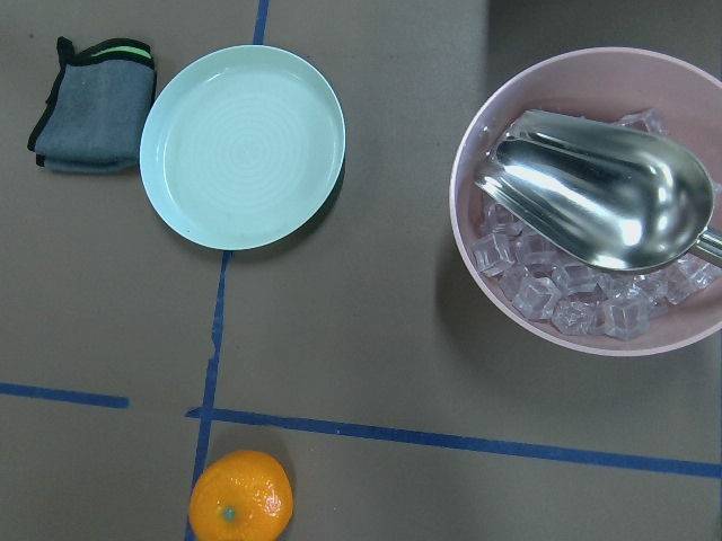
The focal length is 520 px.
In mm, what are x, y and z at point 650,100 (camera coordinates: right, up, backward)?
(203, 119, -367)

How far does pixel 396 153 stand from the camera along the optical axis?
1.481ft

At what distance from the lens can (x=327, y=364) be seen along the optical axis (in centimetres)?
43.1

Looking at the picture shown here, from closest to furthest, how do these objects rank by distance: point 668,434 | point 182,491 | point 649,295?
point 649,295, point 668,434, point 182,491

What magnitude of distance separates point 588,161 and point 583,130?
0.078 feet

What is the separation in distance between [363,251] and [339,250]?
0.021m

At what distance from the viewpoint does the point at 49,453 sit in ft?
1.486

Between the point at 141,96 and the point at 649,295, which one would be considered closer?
the point at 649,295

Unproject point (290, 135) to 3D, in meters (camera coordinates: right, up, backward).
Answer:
(-0.064, 0.119, -0.466)

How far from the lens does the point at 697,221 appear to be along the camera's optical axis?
30.9 cm

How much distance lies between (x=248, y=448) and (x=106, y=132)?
0.309 meters

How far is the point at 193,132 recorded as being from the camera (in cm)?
47.9

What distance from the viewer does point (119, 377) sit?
455 mm

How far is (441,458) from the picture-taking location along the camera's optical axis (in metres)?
0.407

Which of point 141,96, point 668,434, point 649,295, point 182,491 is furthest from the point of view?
point 141,96

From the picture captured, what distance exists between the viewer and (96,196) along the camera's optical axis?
48.6 cm

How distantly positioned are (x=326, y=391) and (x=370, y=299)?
8.4cm

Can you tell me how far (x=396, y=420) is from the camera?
0.417 metres

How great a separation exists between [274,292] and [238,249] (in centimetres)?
4.8

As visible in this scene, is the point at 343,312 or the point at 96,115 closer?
the point at 343,312

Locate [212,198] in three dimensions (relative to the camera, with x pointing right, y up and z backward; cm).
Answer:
(-13.4, 6.3, -46.7)

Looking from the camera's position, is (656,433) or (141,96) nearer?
(656,433)

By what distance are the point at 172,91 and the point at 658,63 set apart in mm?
393
